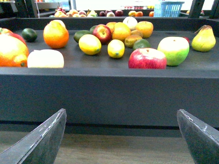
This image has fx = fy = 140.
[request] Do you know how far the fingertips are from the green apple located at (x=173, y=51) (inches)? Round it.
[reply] 12 in
